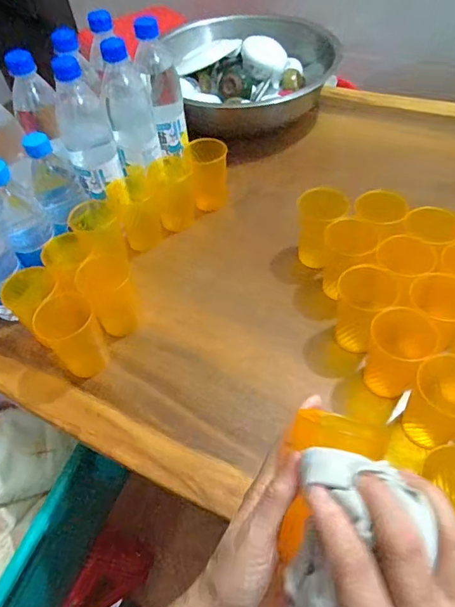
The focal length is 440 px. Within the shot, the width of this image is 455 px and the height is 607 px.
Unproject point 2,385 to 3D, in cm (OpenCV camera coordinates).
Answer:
(-27.3, 10.0, 54.0)

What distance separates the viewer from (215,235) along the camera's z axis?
2.248ft

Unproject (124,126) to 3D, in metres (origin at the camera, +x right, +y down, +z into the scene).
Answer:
(-0.139, -0.239, 0.602)

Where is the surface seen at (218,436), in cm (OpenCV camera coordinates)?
(-1.0, 14.3, 47.3)

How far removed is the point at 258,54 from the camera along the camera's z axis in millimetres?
837

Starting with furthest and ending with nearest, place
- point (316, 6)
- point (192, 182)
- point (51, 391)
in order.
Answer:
point (316, 6), point (192, 182), point (51, 391)

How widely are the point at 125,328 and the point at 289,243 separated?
27.1 centimetres

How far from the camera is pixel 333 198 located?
1.800 feet

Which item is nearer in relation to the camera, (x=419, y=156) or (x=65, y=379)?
(x=65, y=379)

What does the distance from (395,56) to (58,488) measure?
143.6 cm

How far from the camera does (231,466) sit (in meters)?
0.454

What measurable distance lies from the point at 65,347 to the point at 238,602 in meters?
0.338

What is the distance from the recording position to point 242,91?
32.50 inches

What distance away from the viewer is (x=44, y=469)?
66.1cm

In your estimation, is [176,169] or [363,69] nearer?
[176,169]

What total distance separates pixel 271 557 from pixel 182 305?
0.378 meters

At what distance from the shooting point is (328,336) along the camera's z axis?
1.787 ft

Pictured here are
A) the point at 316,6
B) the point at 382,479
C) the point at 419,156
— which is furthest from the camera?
the point at 316,6

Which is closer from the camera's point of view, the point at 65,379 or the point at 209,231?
the point at 65,379

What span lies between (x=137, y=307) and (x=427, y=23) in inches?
48.89

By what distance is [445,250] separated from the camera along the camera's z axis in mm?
502

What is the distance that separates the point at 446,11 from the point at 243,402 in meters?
1.307

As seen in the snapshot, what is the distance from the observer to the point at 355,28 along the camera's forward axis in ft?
4.436
